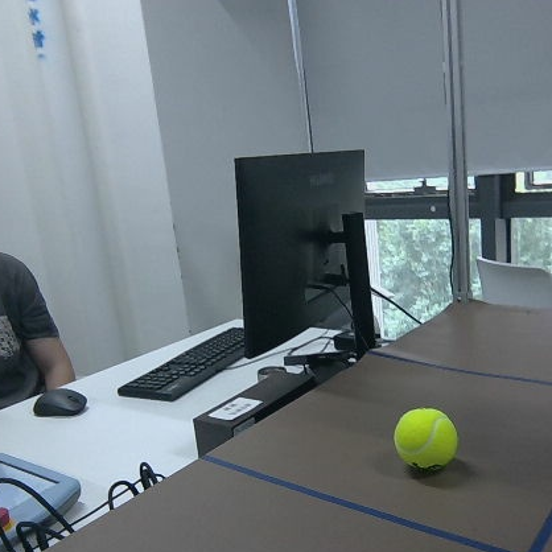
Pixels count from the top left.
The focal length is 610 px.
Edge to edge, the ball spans 0.07 m.
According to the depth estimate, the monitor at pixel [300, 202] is 1.09 m from the camera.
